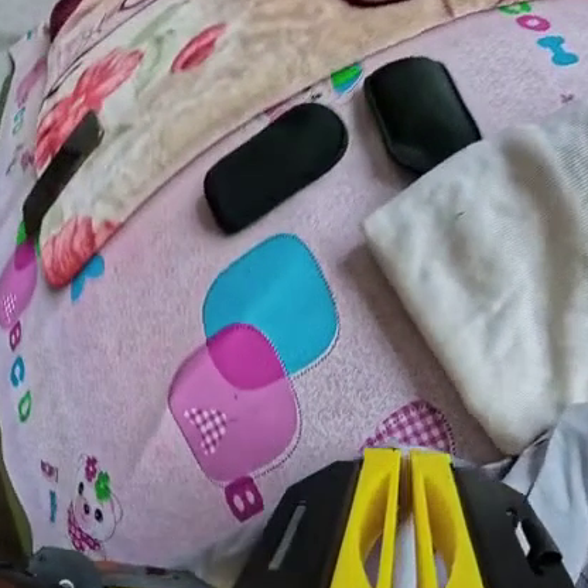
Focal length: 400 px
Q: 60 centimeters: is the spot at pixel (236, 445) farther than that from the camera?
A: No
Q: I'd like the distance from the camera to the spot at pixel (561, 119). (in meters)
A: 0.259
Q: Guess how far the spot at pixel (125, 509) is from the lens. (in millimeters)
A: 407
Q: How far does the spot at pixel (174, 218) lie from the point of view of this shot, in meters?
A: 0.486
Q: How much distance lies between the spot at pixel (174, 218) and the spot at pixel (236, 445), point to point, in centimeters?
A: 27.6
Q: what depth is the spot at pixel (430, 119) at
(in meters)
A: 0.358
